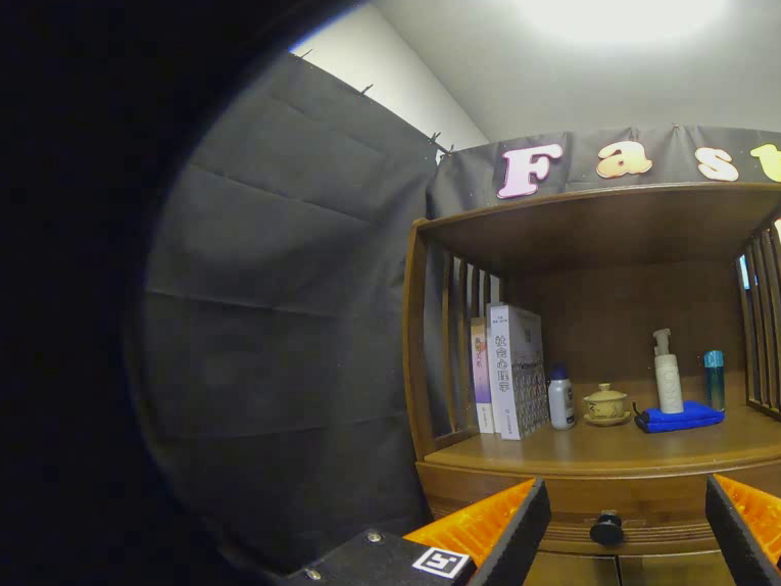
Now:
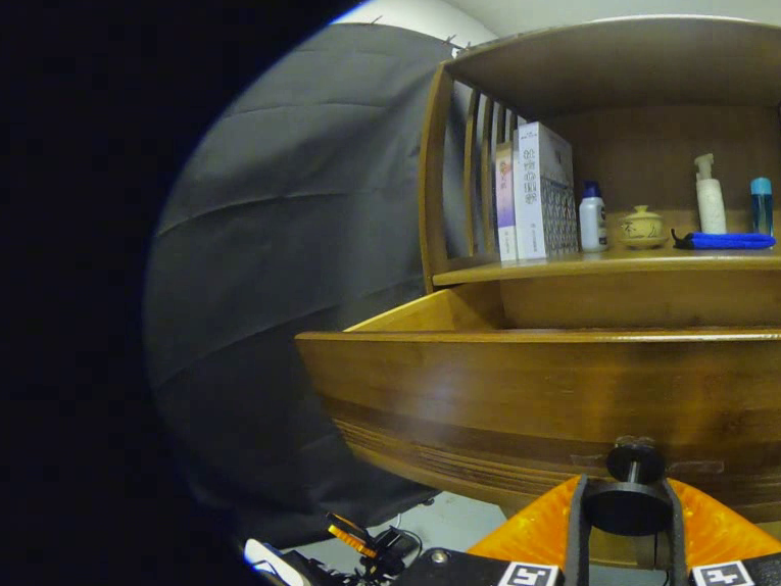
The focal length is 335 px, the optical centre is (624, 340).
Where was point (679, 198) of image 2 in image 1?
[641, 366]
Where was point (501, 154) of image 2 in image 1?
[476, 330]
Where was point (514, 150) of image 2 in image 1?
[486, 330]
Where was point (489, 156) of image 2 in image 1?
[465, 324]
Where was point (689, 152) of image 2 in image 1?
[649, 318]
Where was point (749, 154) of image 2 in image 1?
[706, 314]
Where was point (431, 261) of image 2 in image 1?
[422, 446]
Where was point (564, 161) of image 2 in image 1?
[533, 338]
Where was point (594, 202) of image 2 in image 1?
[562, 384]
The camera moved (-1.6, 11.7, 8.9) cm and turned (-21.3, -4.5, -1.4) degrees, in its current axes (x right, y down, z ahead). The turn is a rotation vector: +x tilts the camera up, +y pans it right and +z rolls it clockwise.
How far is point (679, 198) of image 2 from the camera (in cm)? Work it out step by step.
In image 1: (641, 366)
Lens distortion: too large to triangulate
Estimated depth: about 58.8 cm
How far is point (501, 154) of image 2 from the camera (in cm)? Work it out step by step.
In image 1: (476, 330)
Lens distortion: too large to triangulate
Estimated depth: about 44.4 cm
